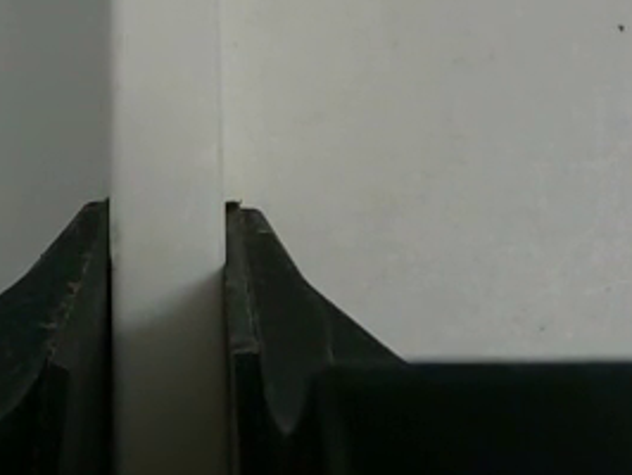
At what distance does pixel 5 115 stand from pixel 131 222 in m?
0.280

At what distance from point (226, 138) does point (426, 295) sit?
0.134ft

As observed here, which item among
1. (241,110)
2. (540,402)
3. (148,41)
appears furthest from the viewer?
(241,110)

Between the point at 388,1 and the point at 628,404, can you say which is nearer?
the point at 628,404

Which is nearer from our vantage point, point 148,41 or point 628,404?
point 628,404

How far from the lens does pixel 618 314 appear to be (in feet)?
0.522

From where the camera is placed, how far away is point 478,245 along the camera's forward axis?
0.156m

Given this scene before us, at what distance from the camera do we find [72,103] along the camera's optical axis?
37.6cm

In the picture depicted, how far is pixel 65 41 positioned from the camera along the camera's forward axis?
0.377 metres

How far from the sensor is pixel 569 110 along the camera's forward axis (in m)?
0.161

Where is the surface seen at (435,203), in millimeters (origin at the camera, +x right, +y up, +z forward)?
(19, 6, 156)

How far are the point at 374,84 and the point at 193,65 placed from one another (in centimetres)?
4.3

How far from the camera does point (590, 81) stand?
0.531 feet

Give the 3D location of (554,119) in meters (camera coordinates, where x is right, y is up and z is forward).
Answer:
(0.040, 0.020, 0.160)

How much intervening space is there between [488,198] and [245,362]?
8.1 cm

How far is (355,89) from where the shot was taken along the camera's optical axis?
155 mm

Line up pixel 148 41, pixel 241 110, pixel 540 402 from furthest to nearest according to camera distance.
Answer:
pixel 241 110
pixel 148 41
pixel 540 402

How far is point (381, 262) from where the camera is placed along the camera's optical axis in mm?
154

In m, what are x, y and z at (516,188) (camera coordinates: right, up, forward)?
(0.033, 0.008, 0.158)

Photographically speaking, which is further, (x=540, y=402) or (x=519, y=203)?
(x=519, y=203)

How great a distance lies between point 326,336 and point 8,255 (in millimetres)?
304

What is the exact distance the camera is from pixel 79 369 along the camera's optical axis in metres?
0.083

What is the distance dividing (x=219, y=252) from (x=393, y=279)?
0.135 ft
